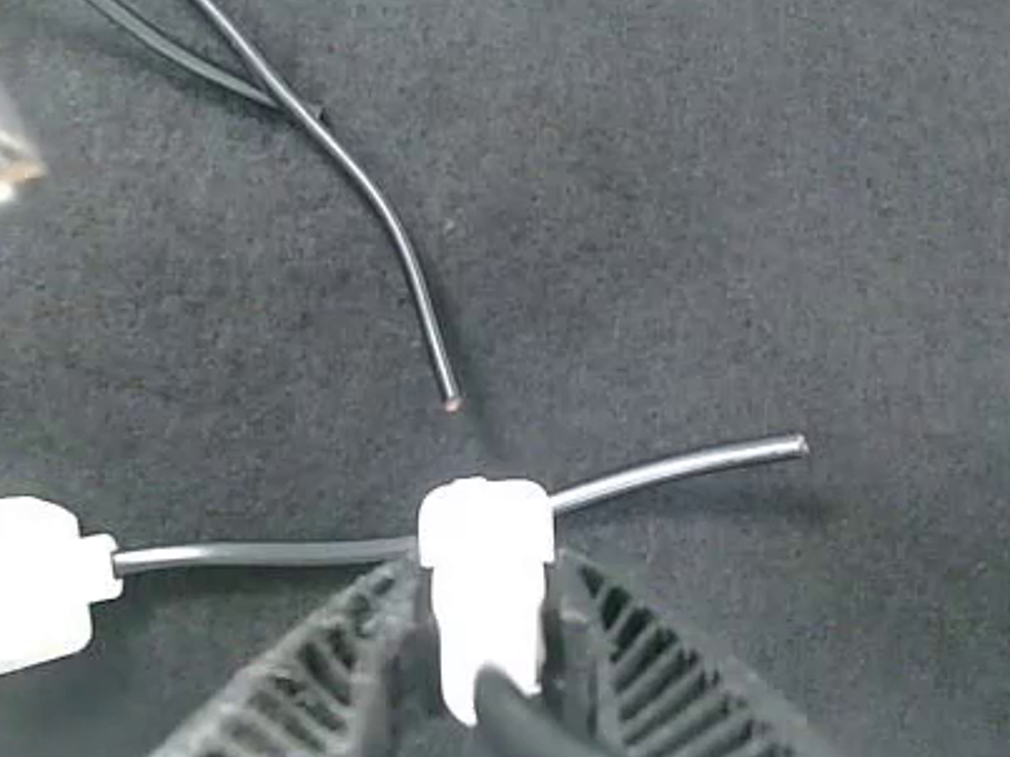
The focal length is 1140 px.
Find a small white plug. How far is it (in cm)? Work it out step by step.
Pixel: (482, 585)
Opposite edges: (432, 599), (542, 604)
Span in pixels = √((542 - 432)² + (604 - 599)²) = 110 px
Actual span ≈ 1.2 cm
Depth = focal length · actual span / span in pixels = 1140 · 1.2 / 110 = 12.4 cm
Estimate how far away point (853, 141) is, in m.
0.231
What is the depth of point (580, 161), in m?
0.229
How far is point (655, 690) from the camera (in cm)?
10.8
